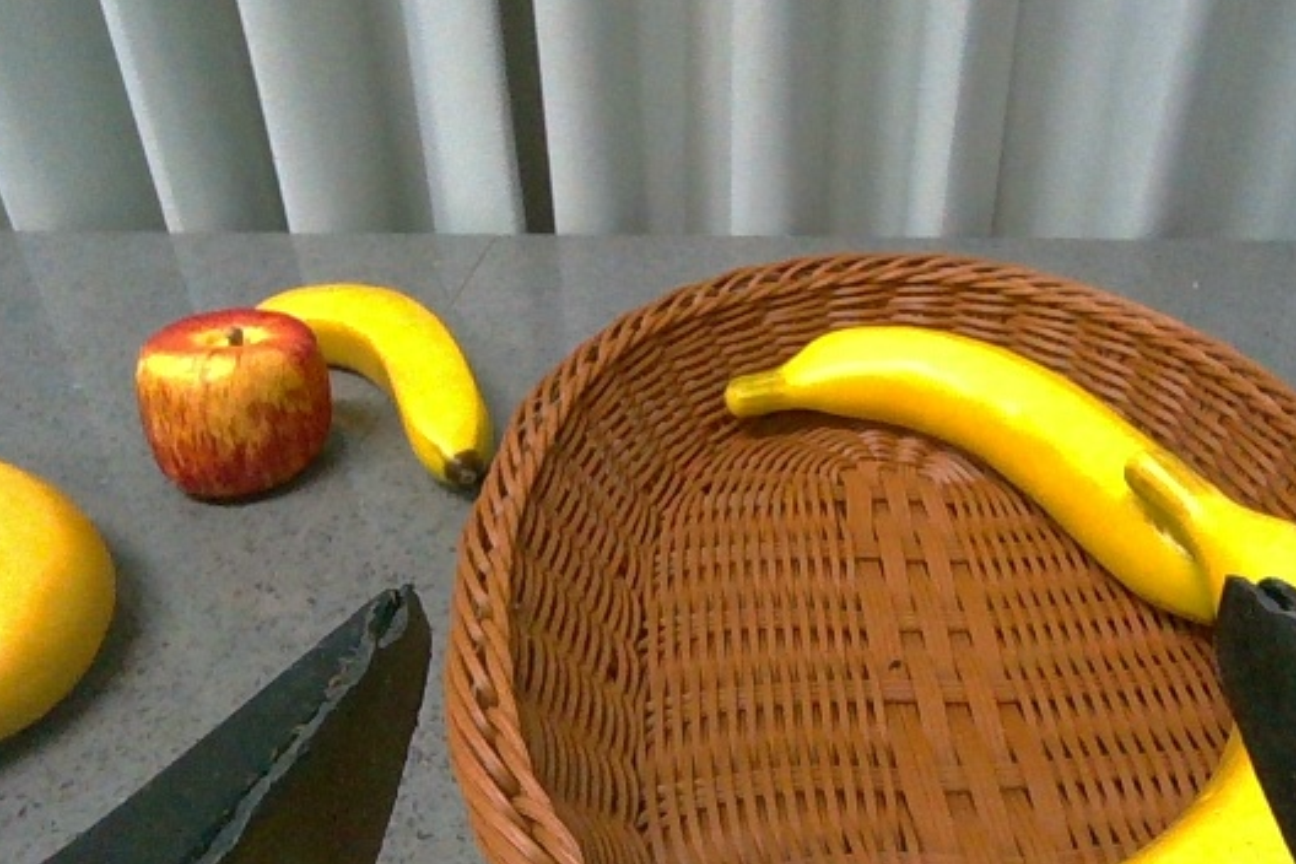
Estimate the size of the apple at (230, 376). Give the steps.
Real span ~ 7.2 cm
Opposite edges: (217, 309), (254, 492)
Apparent span = sqrt((254 - 217)**2 + (492 - 309)**2) = 187 px
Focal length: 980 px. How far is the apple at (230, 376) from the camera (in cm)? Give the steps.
Distance = focal length * real span / apparent span = 980 * 7.2 / 187 = 37.7 cm
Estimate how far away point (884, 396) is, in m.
0.373
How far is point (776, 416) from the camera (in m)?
0.392
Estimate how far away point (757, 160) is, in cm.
60.5
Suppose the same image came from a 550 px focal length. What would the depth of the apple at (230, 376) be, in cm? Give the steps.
Distance = focal length * real span / apparent span = 550 * 7.2 / 187 = 21.2 cm
